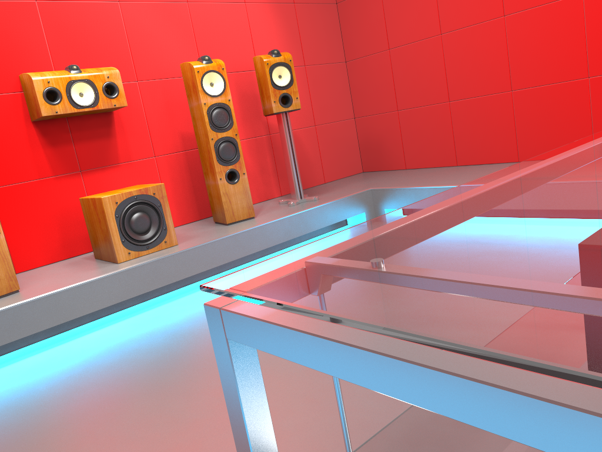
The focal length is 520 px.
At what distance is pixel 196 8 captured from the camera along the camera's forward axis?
3.68m

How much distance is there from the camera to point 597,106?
325 centimetres

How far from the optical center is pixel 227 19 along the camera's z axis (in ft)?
12.6

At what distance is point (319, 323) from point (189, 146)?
351cm

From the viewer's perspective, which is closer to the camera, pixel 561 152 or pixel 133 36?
pixel 561 152

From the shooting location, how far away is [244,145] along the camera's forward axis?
3.98m

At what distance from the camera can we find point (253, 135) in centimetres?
403

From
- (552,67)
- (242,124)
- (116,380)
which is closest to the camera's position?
(116,380)

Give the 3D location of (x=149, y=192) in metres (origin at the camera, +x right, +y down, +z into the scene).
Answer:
(-0.83, -0.19, 2.85)

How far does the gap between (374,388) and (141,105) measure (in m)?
3.46

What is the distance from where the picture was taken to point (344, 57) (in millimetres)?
4650

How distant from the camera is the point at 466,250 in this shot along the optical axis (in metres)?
0.37

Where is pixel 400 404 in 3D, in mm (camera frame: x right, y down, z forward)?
(273, 492, 1437)

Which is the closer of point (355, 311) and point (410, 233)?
point (355, 311)

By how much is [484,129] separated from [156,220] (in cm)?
246

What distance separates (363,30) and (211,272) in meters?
2.56

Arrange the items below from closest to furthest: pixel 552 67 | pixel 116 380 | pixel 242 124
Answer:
pixel 116 380 → pixel 552 67 → pixel 242 124

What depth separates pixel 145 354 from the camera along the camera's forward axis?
213cm

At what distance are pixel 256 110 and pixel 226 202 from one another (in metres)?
1.07

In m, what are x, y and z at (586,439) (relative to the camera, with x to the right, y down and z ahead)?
(0.11, 0.08, 0.20)

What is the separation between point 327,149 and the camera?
179 inches

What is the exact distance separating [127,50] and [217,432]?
271cm

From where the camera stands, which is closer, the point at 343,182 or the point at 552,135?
the point at 552,135
